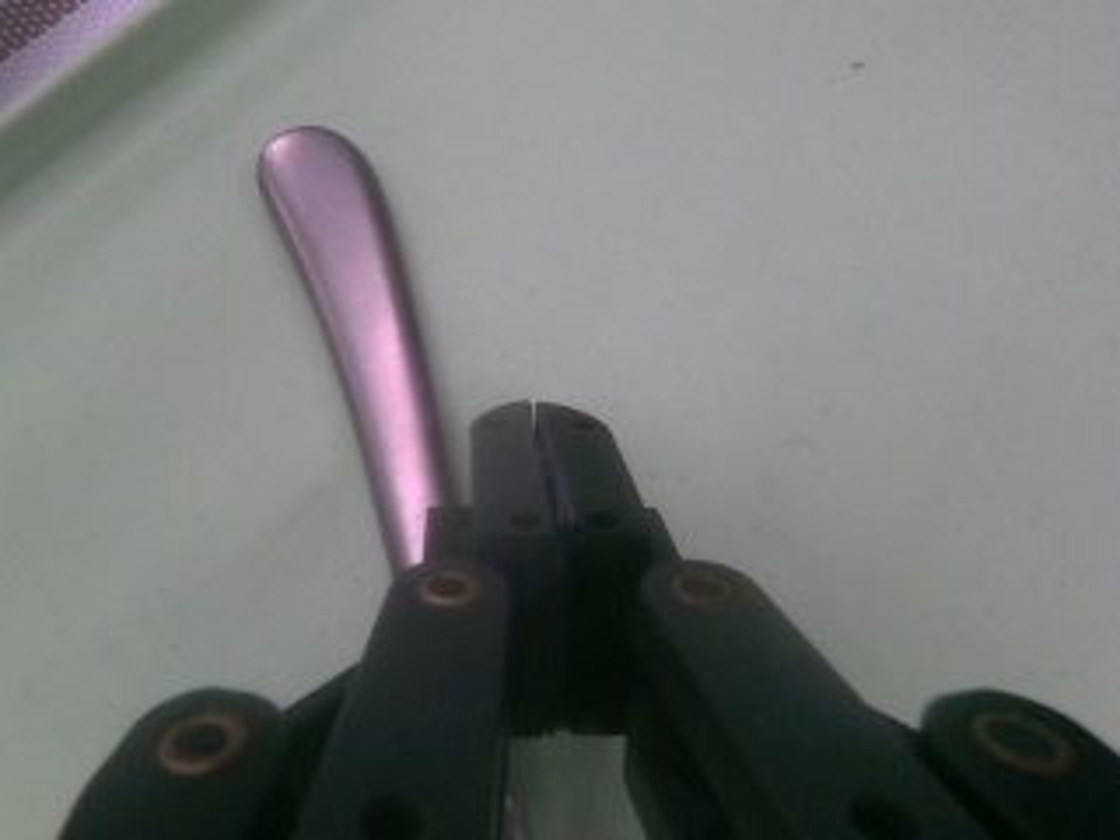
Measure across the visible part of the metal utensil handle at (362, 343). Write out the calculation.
Actual span ≈ 1.4 cm
Edges: (333, 354), (415, 325)
Span in pixels = sqrt((415 - 333)^2 + (354 - 325)^2) = 87 px
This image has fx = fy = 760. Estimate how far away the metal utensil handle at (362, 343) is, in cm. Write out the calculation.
Depth = focal length * actual span / span in pixels = 760 * 1.4 / 87 = 12.2 cm
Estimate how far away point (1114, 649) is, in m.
0.112
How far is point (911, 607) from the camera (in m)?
0.113
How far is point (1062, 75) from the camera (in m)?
0.142
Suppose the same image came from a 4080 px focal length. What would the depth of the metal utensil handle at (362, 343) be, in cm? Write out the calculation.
Depth = focal length * actual span / span in pixels = 4080 * 1.4 / 87 = 65.7 cm
